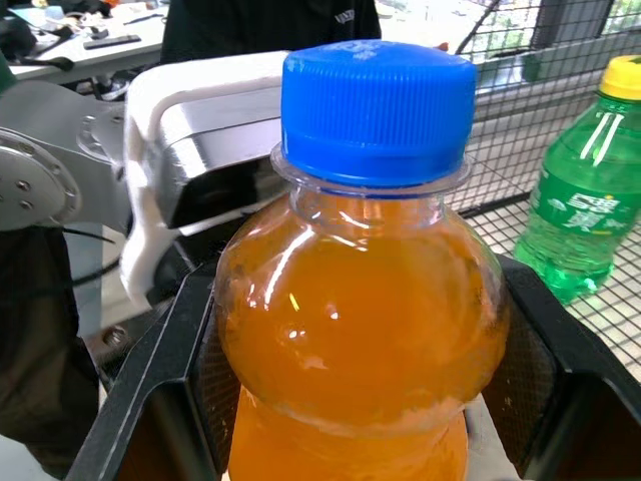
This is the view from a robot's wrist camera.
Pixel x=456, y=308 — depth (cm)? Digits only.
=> 6.4
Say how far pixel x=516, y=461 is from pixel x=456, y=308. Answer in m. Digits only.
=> 0.031
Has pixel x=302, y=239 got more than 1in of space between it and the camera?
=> Yes.
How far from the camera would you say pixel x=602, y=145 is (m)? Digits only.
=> 0.219
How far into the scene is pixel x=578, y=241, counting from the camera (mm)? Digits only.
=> 246
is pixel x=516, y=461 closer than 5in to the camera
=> Yes.
